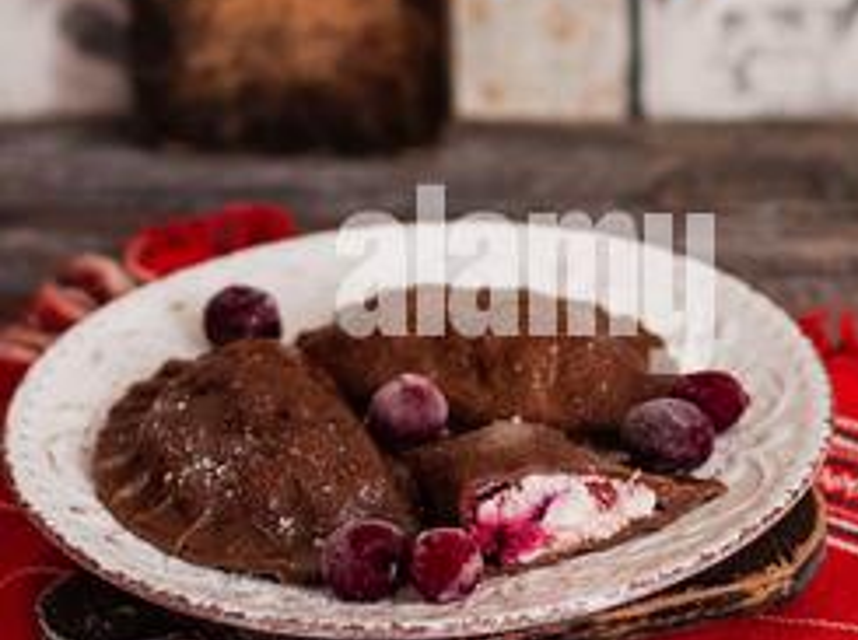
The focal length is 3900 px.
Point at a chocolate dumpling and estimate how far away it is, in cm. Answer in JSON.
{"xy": [502, 368], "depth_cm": 96.3}
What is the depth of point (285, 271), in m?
1.048
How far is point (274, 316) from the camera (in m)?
1.013
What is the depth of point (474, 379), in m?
0.964
